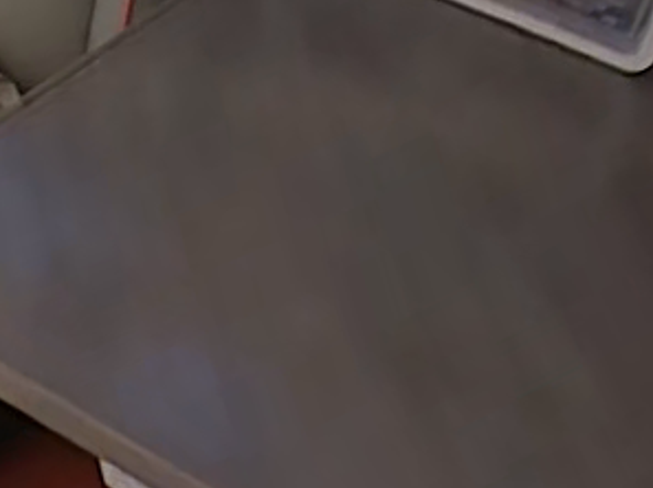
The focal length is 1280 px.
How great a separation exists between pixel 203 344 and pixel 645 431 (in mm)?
186

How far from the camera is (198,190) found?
23.16 inches

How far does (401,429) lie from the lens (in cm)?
49.9

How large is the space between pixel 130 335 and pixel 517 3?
352 mm

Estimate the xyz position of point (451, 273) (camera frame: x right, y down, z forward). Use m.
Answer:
(0.055, 0.013, 0.574)

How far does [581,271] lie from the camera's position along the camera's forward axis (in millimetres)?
604

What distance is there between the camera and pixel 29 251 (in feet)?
1.751

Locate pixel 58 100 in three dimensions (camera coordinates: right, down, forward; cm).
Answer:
(-13.4, -7.2, 63.4)

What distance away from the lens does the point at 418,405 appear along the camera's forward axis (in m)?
0.509

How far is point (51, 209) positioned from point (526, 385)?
218mm

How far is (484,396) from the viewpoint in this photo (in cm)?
51.7

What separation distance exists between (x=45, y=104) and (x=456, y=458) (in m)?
0.278

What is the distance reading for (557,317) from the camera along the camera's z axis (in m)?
0.570

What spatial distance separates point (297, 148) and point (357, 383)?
154mm

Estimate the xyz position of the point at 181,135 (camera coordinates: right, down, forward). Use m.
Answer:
(-0.072, -0.054, 0.633)

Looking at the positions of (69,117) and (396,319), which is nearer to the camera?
(396,319)

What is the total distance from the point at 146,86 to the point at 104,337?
0.624 feet

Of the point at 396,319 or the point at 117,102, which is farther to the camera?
the point at 117,102

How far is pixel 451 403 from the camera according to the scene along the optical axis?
51.1 cm

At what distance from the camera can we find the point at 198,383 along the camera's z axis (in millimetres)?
502
